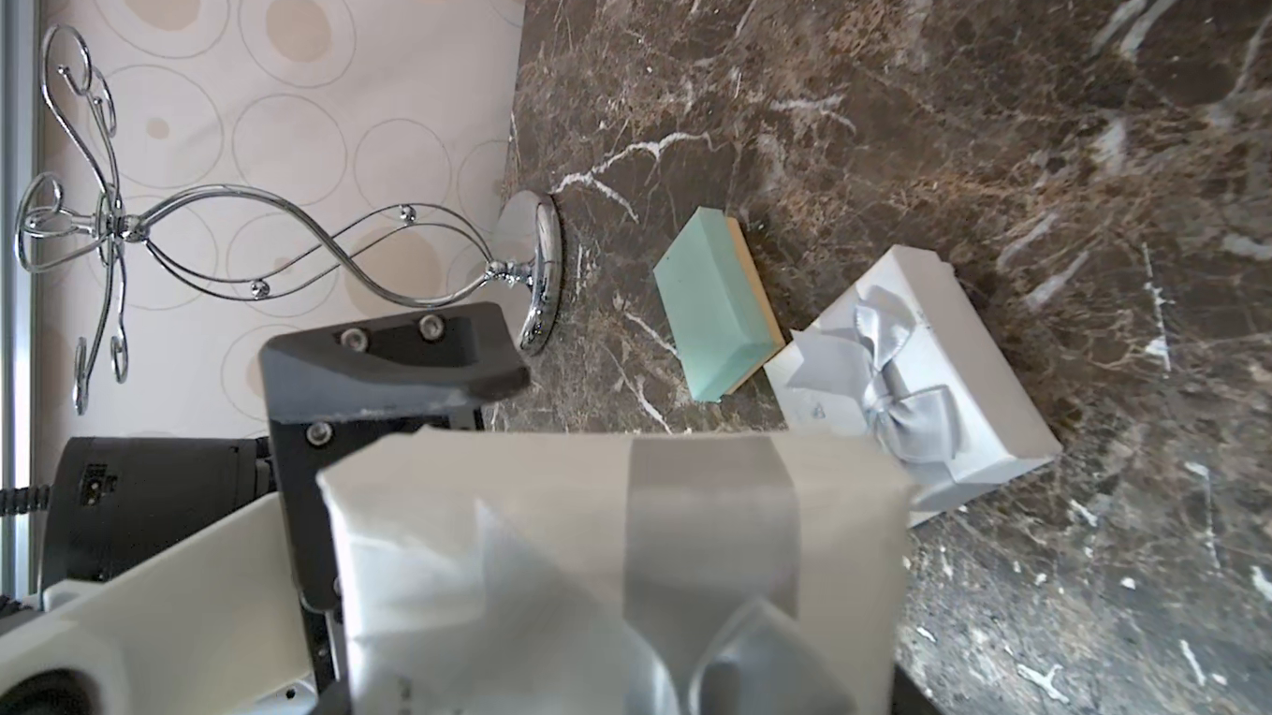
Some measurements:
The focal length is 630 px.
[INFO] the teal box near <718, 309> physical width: 5.4 cm.
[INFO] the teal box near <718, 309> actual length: 8.3 cm.
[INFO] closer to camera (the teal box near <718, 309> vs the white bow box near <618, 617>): The white bow box.
